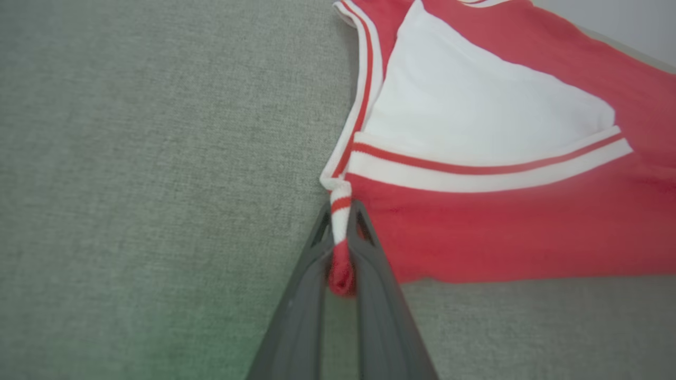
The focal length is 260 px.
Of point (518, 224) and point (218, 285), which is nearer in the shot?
point (218, 285)

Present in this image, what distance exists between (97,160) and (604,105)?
0.30m

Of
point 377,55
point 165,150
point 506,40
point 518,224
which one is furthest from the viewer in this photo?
point 506,40

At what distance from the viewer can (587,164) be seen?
0.15 m

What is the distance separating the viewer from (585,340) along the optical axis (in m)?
0.11

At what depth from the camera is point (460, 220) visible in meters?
0.12

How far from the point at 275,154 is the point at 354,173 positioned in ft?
0.12

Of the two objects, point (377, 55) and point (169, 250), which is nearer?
point (169, 250)

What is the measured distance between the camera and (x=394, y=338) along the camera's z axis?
57 millimetres

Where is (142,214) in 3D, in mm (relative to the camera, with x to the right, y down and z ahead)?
(-75, 5, 96)

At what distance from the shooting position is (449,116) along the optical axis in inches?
5.59

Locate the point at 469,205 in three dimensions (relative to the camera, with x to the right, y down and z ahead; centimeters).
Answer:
(6.4, 0.2, 12.2)

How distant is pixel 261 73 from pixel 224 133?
4.1 centimetres

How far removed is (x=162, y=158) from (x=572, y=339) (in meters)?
0.20

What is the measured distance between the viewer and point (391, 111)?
13.4 cm

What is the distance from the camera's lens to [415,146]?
0.13 meters

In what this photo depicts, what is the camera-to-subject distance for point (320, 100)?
0.13 meters

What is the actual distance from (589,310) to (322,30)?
0.686 ft

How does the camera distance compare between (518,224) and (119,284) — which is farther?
(518,224)

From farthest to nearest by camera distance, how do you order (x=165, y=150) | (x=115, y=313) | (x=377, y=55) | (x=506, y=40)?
(x=506, y=40) > (x=377, y=55) > (x=165, y=150) > (x=115, y=313)

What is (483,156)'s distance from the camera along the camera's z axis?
137mm

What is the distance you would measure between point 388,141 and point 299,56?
0.07m

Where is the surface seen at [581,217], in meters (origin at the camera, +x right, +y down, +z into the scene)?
(0.135, 0.009, 0.135)
